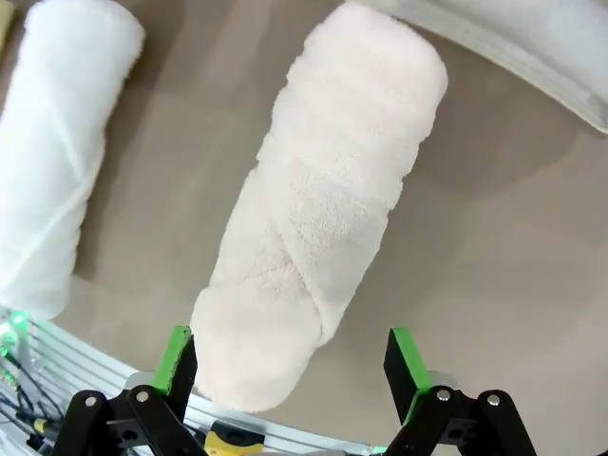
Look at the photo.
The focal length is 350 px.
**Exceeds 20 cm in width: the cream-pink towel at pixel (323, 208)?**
No.

